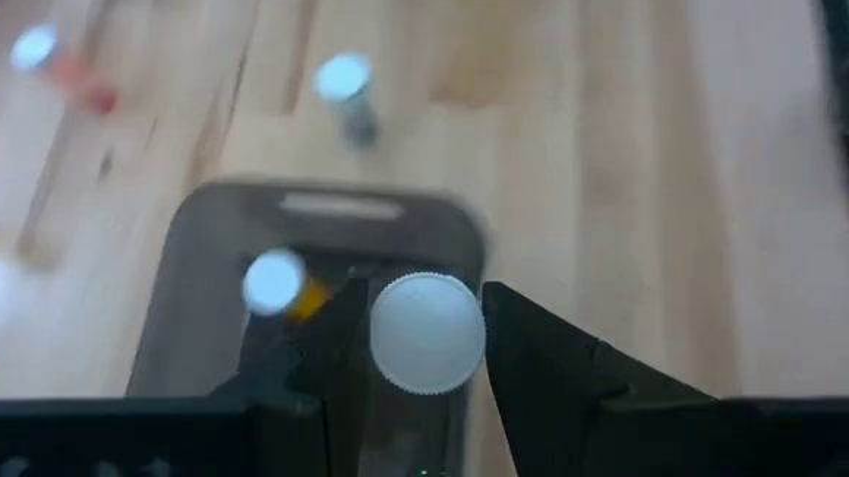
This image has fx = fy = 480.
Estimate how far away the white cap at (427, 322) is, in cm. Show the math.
Real span ≈ 2.7 cm
Opposite edges: (427, 272), (427, 394)
Span in the image = 394 - 272 = 122 px
Distance from the camera = focal length * real span / span in the image = 480 * 2.7 / 122 = 10.6 cm
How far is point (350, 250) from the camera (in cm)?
27.0
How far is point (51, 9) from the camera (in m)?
0.367
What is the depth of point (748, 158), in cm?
27.2
